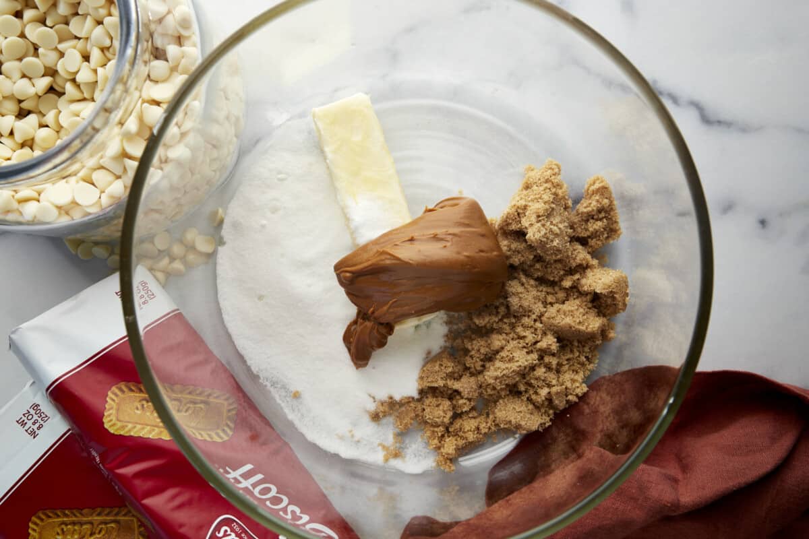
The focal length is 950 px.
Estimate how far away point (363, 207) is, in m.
0.466
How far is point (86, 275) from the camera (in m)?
0.497
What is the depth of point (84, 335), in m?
0.470
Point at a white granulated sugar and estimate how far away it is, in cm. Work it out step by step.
Location: (309, 305)
Edges: (253, 153), (372, 463)
Apparent size = √((372 − 253)² + (463 − 153)²) = 332 px
Physical size ≈ 16.9 cm
Depth = focal length × physical size / apparent size = 950 × 16.9 / 332 = 48.4 cm
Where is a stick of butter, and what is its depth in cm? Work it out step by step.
Location: (361, 171)
Edges: (339, 100), (413, 325)
Apparent size = √((413 − 339)² + (325 − 100)²) = 237 px
Physical size ≈ 11.7 cm
Depth = focal length × physical size / apparent size = 950 × 11.7 / 237 = 46.9 cm
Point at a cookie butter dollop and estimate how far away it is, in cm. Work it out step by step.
Location: (420, 272)
Edges: (344, 333), (491, 229)
Apparent size = √((491 − 344)² + (333 − 229)²) = 180 px
Physical size ≈ 8.6 cm
Depth = focal length × physical size / apparent size = 950 × 8.6 / 180 = 45.4 cm
